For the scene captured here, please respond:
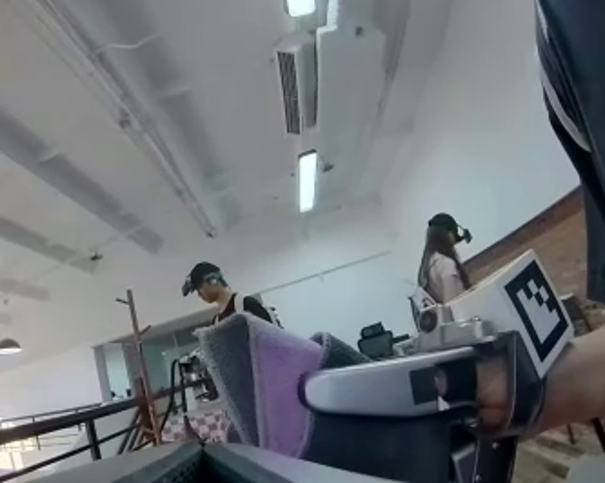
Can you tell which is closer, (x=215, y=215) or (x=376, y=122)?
(x=376, y=122)

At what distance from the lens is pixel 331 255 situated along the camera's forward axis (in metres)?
4.931

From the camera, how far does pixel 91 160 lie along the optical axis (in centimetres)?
260.0

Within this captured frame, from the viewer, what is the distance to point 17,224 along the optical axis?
2673 mm

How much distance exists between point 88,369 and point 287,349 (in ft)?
19.578

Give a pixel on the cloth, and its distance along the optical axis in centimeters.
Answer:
(264, 378), 15.9 centimeters

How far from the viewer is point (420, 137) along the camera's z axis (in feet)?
11.774

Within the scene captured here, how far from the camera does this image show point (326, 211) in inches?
205.19

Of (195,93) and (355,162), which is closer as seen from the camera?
(195,93)

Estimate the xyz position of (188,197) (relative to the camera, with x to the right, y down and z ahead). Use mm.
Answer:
(-1500, -658, 3578)

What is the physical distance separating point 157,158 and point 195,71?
1.015 m

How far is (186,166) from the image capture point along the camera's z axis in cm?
314.6

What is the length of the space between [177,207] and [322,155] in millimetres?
2339

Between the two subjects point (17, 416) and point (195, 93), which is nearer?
point (195, 93)

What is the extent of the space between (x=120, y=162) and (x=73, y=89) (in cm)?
112.2

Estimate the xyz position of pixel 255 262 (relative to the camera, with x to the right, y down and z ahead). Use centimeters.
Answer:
(-80.3, 35.1, 481.4)

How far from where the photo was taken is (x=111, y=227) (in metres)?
3.535

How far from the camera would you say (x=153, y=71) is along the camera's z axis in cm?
211.8
